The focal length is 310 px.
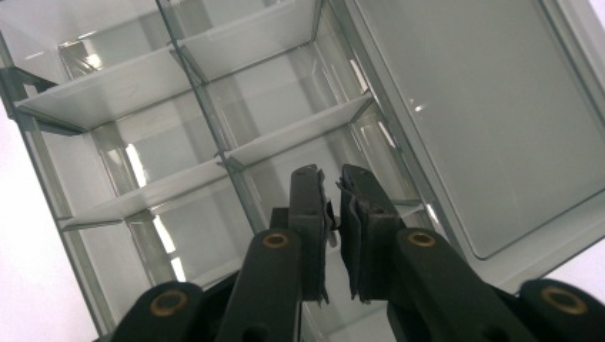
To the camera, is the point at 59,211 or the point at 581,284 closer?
the point at 59,211

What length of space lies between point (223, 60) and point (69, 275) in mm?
128

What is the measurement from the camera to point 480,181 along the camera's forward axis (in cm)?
15.7

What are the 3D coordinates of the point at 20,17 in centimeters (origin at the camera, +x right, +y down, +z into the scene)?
(-14.3, -7.9, 15.8)

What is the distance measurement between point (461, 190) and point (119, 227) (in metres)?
0.17

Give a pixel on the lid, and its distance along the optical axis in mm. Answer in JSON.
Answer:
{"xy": [487, 107], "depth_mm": 161}

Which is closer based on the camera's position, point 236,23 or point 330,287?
point 236,23

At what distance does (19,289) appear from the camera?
147 mm

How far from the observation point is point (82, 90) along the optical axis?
0.12m

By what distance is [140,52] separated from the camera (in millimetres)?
159

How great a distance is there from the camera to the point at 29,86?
12.7 cm

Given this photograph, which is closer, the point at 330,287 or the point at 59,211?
the point at 59,211

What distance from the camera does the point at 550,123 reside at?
0.16 metres

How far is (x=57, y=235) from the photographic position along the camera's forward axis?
15.0 centimetres

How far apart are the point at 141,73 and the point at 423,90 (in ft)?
0.43

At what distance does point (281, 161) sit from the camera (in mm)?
157

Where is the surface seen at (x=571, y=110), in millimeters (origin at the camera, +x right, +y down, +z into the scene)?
(145, -33, 165)

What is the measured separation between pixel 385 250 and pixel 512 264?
4.76 inches
